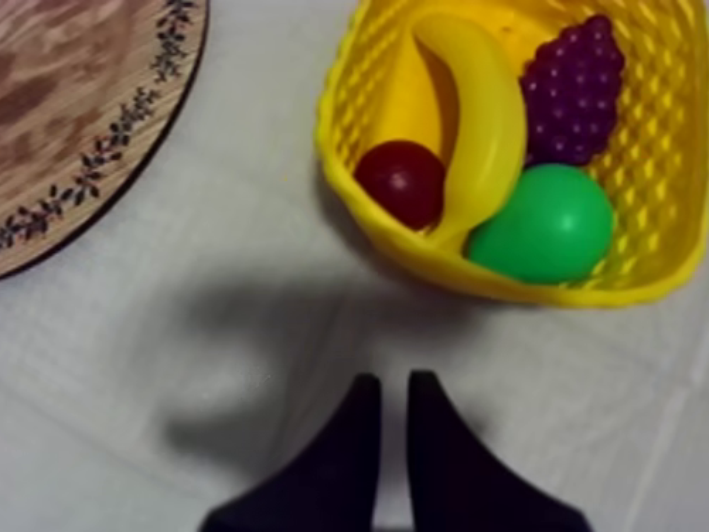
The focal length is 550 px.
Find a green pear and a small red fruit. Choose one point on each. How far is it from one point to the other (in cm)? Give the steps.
Green pear: pixel (551, 224), depth ≈ 24.4 cm
Small red fruit: pixel (399, 181), depth ≈ 24.1 cm
Offset across the image ≈ 7.1 cm
Depth offset = 24.4 - 24.1 = 0.3 cm
Distance = √(offset across the image² + depth offset²) = √(7.1² + 0.3²) = 7.1 cm
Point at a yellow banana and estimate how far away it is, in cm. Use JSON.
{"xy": [480, 119], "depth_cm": 25.2}
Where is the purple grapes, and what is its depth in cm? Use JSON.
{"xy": [573, 88], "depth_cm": 28.5}
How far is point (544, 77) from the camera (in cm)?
29.0
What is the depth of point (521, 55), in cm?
33.0
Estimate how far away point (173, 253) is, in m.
0.272
